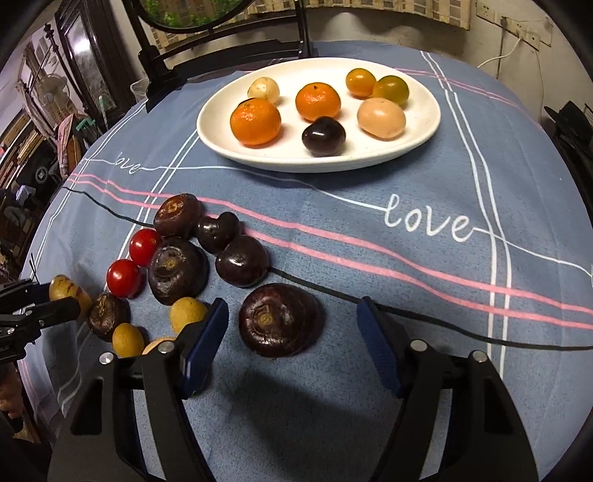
A gripper closing on the dark fruit near [244, 263] needs an opening of about 3.1 centimeters.
distance from the dark fruit near [244, 263] to the white plate near [289, 159] is roughly 7.0 centimeters
The depth at the white plate near [289, 159] is 13.8 centimeters.
